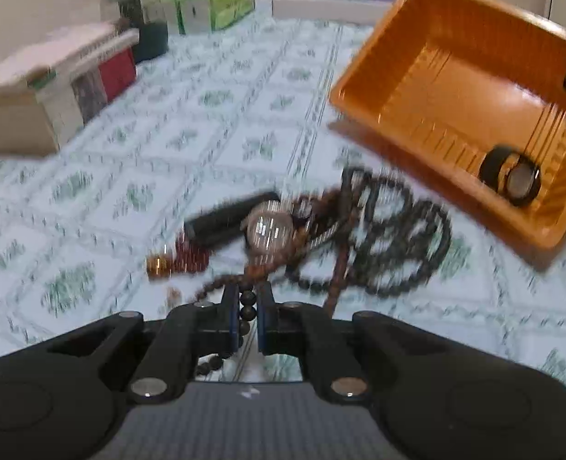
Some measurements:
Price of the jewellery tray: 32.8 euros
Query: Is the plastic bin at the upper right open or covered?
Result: Open
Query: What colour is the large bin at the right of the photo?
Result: The bin is orange.
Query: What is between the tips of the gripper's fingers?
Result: A string of dark beads
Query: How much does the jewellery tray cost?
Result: The jewellery tray costs 32.8 euros.
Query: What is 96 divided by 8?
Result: 12
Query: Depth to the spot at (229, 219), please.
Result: 232 mm
